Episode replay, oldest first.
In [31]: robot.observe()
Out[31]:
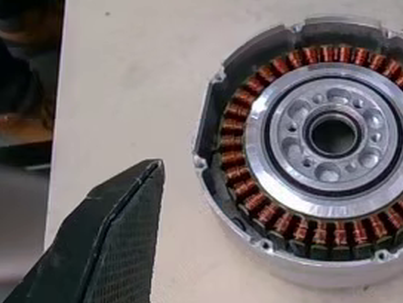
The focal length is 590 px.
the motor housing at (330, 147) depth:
0.18 m
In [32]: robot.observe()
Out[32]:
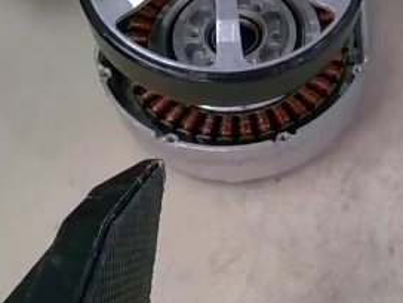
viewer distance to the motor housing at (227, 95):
0.15 m
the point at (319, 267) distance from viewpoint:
0.18 m
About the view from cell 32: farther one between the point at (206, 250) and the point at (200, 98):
The point at (206, 250)
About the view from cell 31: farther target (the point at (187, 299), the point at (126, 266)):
The point at (187, 299)
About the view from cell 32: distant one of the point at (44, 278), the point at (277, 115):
The point at (277, 115)
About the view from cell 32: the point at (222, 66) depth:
0.15 m
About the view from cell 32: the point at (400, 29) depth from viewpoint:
0.21 m
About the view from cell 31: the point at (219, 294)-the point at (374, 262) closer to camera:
The point at (374, 262)
